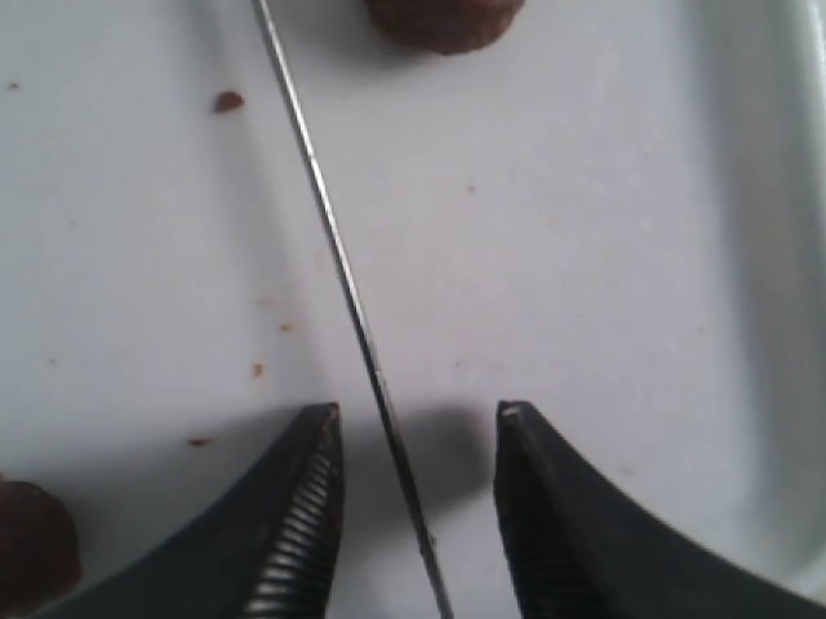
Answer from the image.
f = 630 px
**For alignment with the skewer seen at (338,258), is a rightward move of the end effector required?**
no

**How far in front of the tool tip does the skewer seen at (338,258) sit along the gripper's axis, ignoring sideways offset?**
9 mm

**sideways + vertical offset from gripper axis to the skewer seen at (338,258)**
left: 15 mm / up: 35 mm

